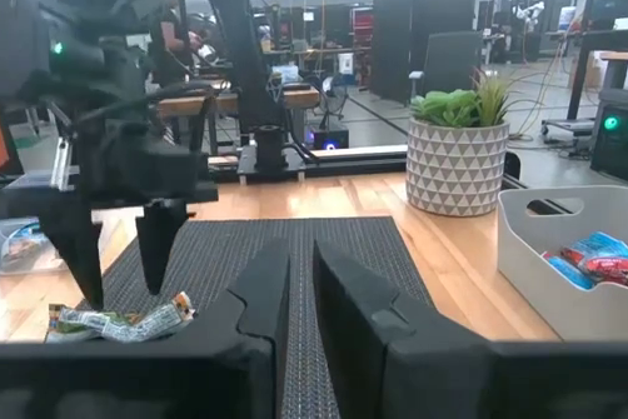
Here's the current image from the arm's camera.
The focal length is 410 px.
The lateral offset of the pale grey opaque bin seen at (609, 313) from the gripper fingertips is 22.6 centimeters to the right.
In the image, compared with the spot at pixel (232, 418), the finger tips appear higher.
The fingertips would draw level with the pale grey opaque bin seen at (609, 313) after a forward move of 13.5 centimeters.
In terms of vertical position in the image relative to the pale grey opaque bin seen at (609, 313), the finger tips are further up.
